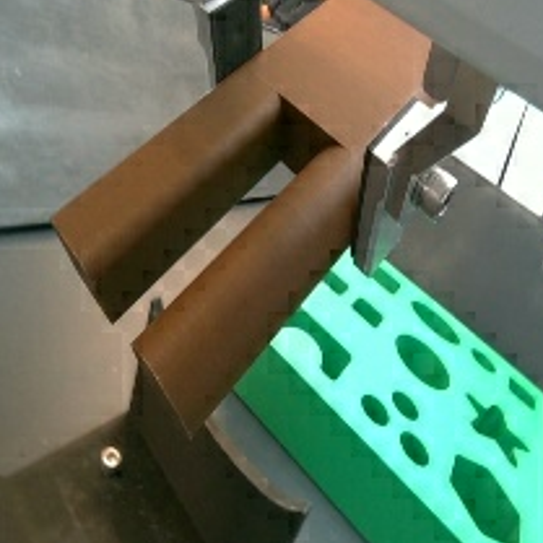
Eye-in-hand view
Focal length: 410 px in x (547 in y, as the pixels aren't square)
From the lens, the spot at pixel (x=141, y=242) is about 12.1 cm away.
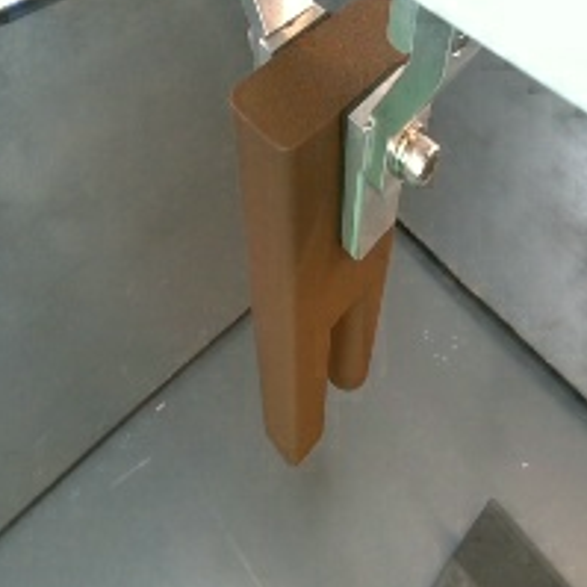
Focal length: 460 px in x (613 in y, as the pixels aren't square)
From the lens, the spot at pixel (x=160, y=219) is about 34.2 cm away.
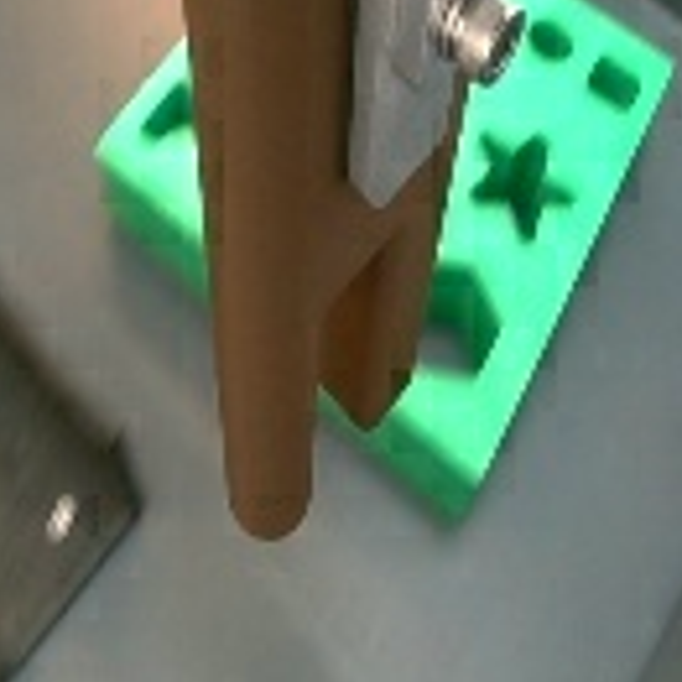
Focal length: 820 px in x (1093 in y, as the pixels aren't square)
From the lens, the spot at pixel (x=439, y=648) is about 38.6 cm away.
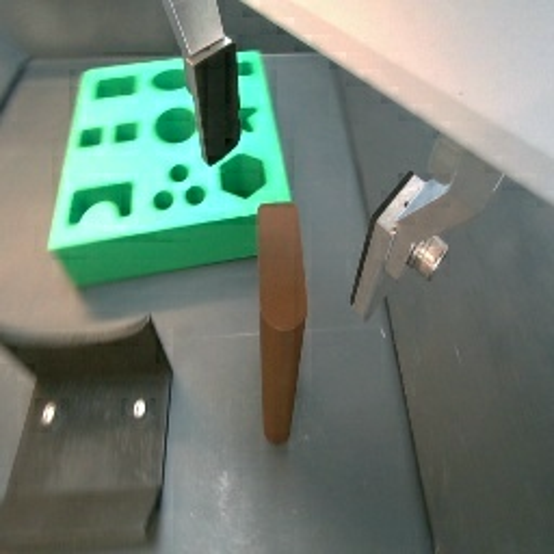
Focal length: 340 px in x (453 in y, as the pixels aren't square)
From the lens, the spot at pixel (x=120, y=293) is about 34.5 cm away.
